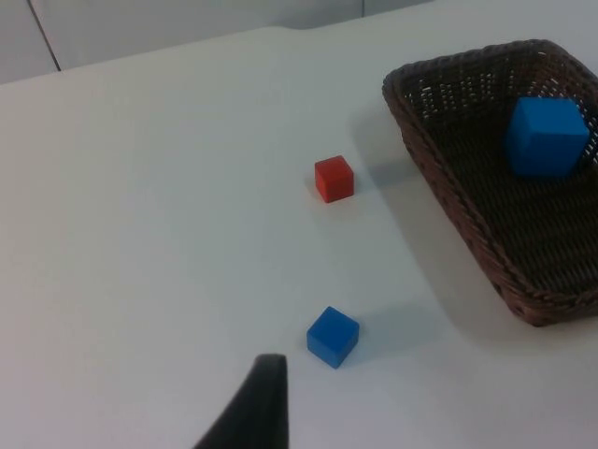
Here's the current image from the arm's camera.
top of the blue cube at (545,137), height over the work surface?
It reaches 0.068 meters.
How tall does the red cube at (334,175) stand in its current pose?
It stands 0.030 meters high.
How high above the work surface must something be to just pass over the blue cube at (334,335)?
Its top is 0.027 meters up.
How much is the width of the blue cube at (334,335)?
Roughly 0.034 meters.
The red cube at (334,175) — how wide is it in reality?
Close to 0.035 meters.
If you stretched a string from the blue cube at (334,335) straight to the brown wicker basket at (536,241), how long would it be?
Looks like 0.198 meters.
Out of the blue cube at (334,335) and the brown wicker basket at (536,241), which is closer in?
The blue cube is closer to the camera.
